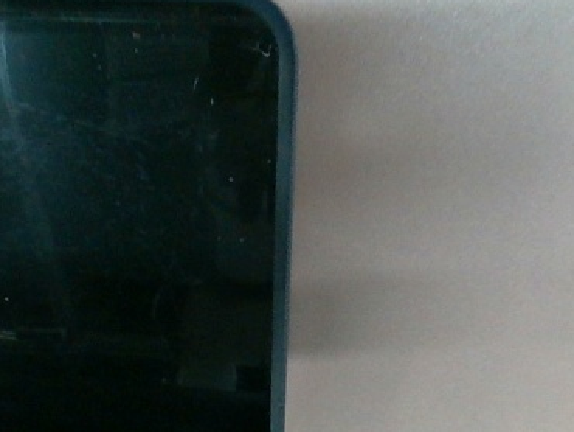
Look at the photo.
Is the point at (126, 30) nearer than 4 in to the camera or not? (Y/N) N.
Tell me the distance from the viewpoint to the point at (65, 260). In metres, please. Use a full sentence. The camera is separated from the point at (65, 260) by 0.259 m.
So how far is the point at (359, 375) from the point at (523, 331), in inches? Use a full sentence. The actual distance between the point at (359, 375) and the point at (523, 331) is close to 2.9 in.
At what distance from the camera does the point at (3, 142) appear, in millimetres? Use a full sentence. Seen from the camera, the point at (3, 142) lies at a depth of 246 mm.
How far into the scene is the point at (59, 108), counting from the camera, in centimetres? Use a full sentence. In camera coordinates, the point at (59, 108) has a depth of 23.8 cm.
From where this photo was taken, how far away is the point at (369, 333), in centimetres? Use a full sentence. The depth of the point at (369, 333) is 26.2 cm.
